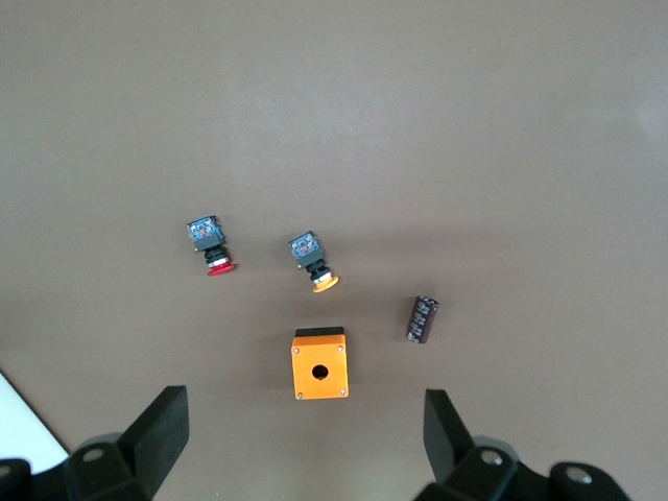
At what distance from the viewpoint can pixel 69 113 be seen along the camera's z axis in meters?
0.534

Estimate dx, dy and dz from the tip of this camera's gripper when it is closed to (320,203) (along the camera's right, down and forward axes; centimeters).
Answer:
(-1.1, -12.7, 39.3)

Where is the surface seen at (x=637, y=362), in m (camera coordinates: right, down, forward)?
(0.454, 0.167, 0.605)

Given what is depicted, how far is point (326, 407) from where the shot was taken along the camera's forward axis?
618 mm

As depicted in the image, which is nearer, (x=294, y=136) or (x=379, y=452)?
(x=294, y=136)

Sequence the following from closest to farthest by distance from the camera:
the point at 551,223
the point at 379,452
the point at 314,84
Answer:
the point at 314,84 < the point at 551,223 < the point at 379,452

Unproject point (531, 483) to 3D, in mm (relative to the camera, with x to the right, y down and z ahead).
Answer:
(49, 59, 101)

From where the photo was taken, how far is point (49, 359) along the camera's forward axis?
1.968 feet

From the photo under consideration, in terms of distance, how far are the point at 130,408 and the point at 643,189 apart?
0.814 m

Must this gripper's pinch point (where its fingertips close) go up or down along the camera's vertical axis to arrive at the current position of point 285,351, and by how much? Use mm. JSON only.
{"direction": "down", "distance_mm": 87}

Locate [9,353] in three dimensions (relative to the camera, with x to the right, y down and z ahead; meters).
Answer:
(-0.488, 0.151, 0.597)

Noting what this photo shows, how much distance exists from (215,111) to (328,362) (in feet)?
1.201

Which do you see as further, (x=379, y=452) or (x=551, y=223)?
(x=379, y=452)

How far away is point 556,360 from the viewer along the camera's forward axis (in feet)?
1.982

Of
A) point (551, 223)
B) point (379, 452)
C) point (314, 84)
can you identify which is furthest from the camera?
point (379, 452)

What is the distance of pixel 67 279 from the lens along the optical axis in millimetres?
576

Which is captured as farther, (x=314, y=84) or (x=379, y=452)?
(x=379, y=452)

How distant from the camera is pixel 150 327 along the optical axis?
0.591 meters

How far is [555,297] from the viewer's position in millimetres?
585

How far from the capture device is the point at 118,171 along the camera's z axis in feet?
1.799

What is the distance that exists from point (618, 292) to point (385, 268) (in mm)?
343

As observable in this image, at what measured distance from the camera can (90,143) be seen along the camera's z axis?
54.1 cm

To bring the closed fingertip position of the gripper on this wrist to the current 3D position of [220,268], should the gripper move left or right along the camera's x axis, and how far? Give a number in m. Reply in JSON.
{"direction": "left", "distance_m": 0.146}

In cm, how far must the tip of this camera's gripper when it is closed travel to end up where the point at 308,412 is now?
49.3

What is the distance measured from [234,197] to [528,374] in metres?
0.507

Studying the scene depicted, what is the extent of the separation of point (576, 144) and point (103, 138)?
2.098 feet

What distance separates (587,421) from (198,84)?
755mm
